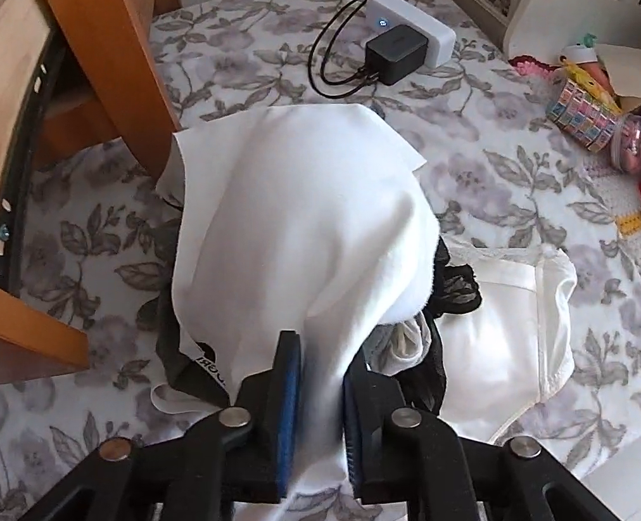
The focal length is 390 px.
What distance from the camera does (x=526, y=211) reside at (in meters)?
0.320

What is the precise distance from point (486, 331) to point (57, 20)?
346 mm

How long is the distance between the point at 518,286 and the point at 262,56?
14.41 inches

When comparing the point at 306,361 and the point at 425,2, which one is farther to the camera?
the point at 425,2

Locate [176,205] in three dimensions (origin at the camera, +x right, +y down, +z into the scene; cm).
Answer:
(-12.6, -4.7, 32.2)

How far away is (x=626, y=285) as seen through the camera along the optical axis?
11.25 inches

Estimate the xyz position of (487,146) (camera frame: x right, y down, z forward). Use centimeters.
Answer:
(16.6, -11.1, 34.9)

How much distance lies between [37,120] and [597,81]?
0.561 meters

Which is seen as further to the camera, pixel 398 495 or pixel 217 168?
pixel 217 168

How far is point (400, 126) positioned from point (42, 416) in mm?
430

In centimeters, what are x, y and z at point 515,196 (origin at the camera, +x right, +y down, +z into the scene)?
(18.1, -5.8, 32.6)

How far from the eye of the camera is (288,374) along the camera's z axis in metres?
0.096

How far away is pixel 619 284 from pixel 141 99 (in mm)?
439

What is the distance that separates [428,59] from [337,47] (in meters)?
0.108

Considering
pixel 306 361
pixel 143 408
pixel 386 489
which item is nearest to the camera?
pixel 386 489

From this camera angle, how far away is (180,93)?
0.390m

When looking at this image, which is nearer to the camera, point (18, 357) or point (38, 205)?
point (18, 357)

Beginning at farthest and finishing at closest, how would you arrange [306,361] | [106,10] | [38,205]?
[38,205] → [106,10] → [306,361]

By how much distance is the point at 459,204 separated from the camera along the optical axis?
32.4cm

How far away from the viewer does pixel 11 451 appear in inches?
9.39

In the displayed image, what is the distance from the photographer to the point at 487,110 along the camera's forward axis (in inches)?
14.52

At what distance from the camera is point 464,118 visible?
0.364m

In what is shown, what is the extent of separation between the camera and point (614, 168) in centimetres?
34.7
